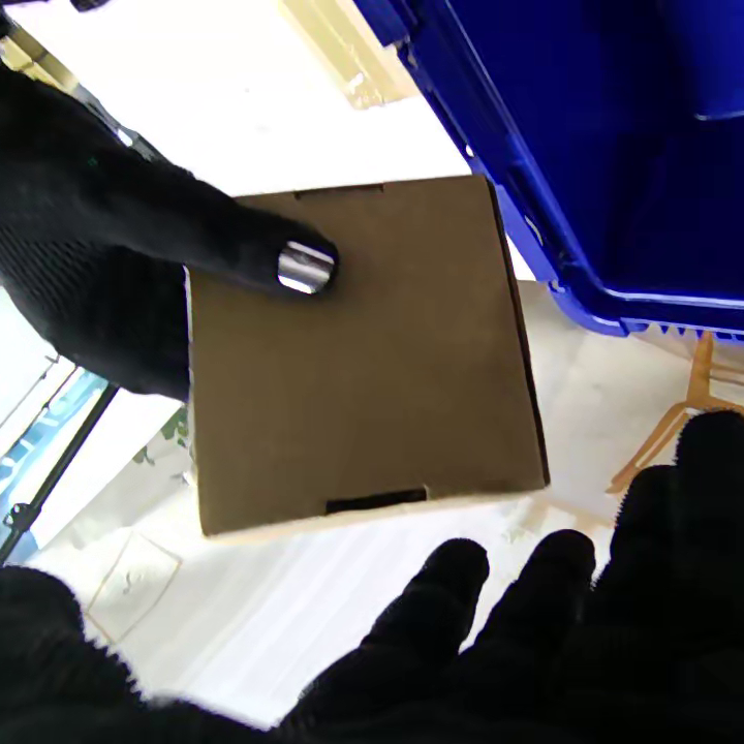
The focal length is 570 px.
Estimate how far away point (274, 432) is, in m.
0.163
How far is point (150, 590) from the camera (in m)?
0.729
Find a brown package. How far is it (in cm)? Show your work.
Location: (365, 399)
Edge pixels: (192, 370), (525, 336)
Size in pixels = sqrt((525 - 192)^2 + (370 - 336)^2) = 335 px
True size: about 9.9 cm
Distance = focal length * true size / size in pixels = 570 * 9.9 / 335 = 16.8 cm
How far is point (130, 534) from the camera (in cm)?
77.1
